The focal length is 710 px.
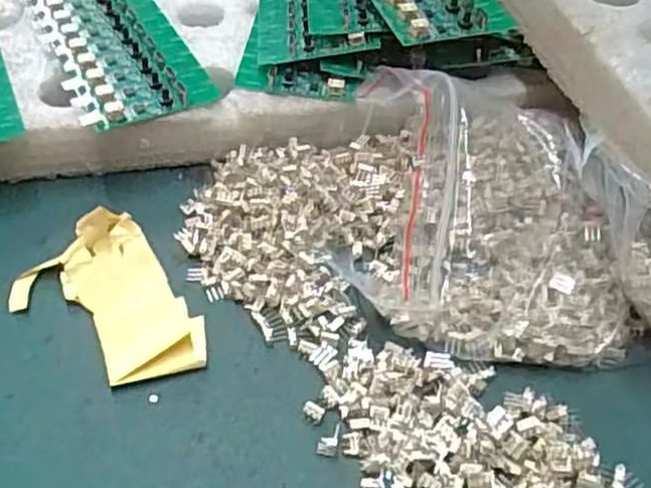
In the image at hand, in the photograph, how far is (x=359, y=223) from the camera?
0.337 metres

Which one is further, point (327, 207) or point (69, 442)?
point (327, 207)

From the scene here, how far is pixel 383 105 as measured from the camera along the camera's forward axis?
35.4 cm

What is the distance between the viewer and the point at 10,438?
27.2 centimetres

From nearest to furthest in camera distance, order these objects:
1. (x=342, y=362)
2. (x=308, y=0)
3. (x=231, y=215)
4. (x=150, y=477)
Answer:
1. (x=150, y=477)
2. (x=342, y=362)
3. (x=231, y=215)
4. (x=308, y=0)

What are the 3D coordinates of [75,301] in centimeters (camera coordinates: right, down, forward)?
(-10.6, 2.4, 30.8)

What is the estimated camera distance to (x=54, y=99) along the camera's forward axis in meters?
0.342

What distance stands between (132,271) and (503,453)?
6.60 inches

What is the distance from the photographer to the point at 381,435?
0.274 meters

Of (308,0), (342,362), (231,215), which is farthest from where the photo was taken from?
(308,0)

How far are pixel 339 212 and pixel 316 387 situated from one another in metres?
0.088

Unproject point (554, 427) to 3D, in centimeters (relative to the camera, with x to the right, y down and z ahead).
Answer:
(8.8, 7.0, 27.9)

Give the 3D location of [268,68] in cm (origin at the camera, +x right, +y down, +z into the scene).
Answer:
(-2.9, -8.9, 35.8)

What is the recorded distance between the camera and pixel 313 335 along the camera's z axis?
0.302m

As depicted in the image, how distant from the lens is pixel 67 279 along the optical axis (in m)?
0.311

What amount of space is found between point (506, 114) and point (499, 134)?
13 mm

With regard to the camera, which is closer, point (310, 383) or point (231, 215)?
point (310, 383)

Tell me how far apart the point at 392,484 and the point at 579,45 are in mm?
205

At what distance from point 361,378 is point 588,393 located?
0.301 feet

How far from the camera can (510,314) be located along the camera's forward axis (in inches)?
12.09

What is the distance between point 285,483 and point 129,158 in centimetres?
17.6

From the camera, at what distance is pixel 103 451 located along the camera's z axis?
271 mm
